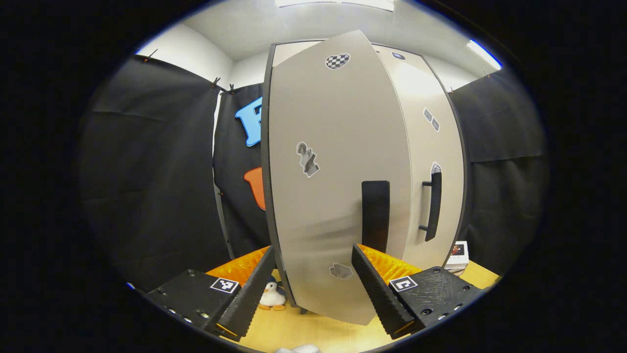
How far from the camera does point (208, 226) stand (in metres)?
0.787

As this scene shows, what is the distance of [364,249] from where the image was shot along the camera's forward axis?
5.36 inches

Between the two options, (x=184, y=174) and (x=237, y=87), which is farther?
(x=237, y=87)

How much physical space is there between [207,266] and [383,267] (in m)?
1.090

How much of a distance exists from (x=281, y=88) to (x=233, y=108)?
0.888 m

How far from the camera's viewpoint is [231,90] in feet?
3.024

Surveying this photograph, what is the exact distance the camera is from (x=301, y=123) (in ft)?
0.887

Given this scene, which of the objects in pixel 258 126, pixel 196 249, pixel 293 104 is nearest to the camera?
pixel 293 104

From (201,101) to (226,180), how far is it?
64.2 centimetres

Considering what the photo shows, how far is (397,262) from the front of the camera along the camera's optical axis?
97 millimetres

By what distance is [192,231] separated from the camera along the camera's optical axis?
650 mm

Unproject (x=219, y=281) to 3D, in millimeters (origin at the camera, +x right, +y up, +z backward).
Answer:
(-59, -73, -64)

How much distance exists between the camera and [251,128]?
0.941 m

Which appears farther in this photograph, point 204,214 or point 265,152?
point 204,214

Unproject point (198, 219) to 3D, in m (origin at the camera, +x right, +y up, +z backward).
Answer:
(-0.681, -0.274, -0.721)

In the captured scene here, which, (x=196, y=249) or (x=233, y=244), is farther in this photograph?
(x=233, y=244)

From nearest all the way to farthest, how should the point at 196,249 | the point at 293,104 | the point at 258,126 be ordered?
1. the point at 293,104
2. the point at 196,249
3. the point at 258,126

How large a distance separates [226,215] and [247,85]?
3.938 ft

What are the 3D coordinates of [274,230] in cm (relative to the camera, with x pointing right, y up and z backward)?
(-8.8, -13.1, -32.6)

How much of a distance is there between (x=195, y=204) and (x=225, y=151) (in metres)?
0.443

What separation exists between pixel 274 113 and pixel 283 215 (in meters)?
0.250

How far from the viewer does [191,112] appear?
2.127ft

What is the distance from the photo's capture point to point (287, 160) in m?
0.293
